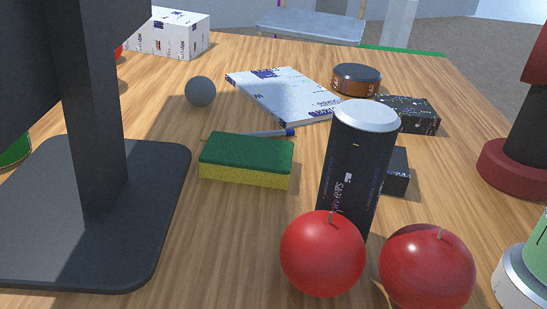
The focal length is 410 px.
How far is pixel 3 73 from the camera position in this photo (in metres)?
0.244

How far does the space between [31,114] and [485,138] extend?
0.581 meters

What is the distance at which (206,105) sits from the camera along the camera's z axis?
1.936 ft

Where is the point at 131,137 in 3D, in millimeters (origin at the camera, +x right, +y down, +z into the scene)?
(-178, -21, 510)

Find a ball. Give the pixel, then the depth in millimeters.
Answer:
(200, 91), 571 millimeters

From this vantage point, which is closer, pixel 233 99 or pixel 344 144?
pixel 344 144

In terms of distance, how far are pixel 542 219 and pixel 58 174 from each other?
0.440m

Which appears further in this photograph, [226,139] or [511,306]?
[226,139]

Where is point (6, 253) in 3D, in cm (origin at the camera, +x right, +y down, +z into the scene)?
(-21.1, 7.8, 32.3)

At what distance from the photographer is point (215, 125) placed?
1.827ft

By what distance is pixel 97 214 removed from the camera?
37.1cm

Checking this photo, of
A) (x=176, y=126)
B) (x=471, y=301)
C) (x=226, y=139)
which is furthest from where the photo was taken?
(x=176, y=126)

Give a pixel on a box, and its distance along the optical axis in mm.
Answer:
(412, 114), 584 mm

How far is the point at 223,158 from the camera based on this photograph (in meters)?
0.440

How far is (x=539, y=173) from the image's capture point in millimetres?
462

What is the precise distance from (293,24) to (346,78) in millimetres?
1119

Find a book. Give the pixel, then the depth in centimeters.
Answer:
(286, 95), 64.4 centimeters

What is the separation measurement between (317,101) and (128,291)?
0.417 metres

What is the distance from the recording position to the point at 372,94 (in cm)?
69.0

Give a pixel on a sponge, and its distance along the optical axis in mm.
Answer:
[246,159], 441 mm

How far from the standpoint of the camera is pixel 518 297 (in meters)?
0.316
